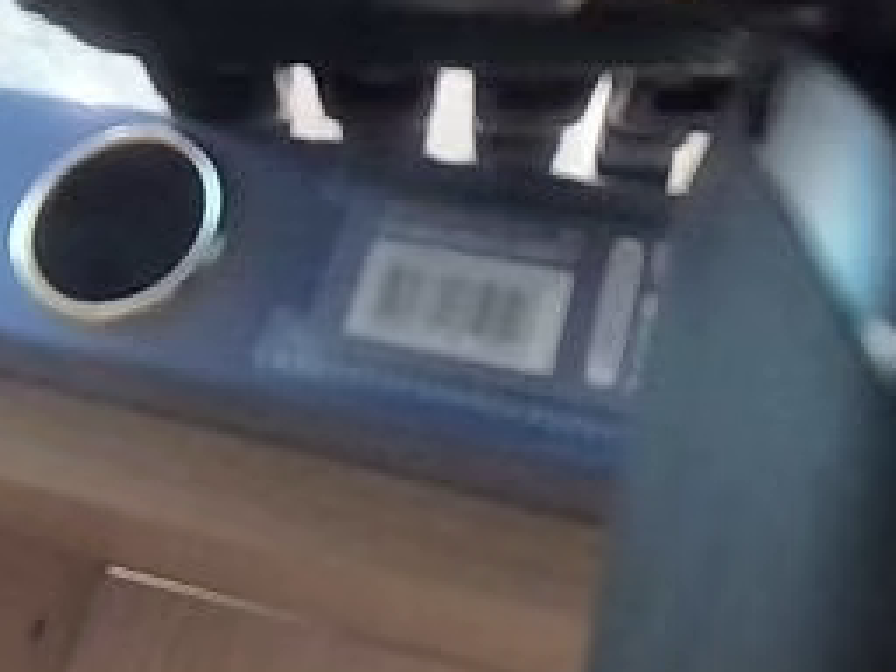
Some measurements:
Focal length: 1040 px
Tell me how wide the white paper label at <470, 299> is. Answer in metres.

0.011 metres

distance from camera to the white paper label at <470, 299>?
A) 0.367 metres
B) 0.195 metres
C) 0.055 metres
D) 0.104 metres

D

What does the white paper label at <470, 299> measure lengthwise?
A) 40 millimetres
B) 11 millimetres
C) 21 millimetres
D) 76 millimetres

C

